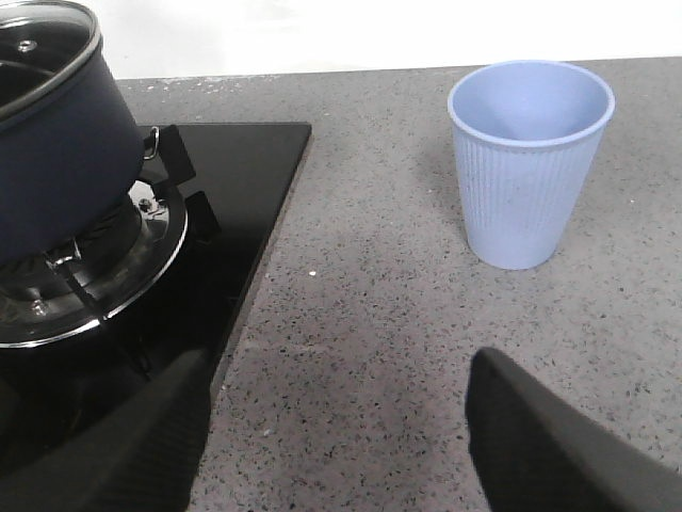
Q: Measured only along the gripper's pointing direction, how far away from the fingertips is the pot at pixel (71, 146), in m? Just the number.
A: 0.190
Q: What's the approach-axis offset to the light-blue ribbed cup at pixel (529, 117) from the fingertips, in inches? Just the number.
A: 7.9
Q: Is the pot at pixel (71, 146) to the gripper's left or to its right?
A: left
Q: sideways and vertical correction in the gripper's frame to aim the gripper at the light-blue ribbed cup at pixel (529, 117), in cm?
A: right by 10.6, up by 3.4
